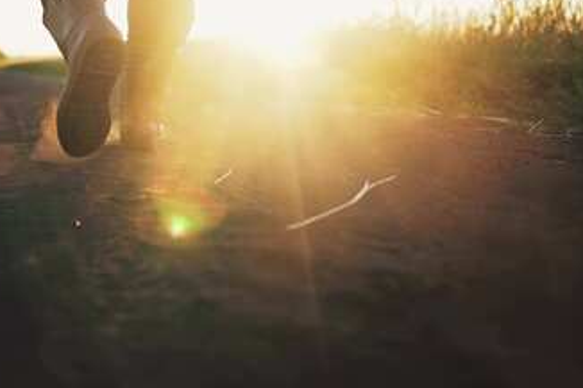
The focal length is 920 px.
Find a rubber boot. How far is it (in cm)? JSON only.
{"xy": [84, 59], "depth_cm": 175.1}
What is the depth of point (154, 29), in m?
2.230
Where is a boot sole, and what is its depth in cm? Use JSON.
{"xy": [90, 99], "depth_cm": 180.1}
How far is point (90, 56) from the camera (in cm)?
174.7
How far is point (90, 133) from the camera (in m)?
1.842
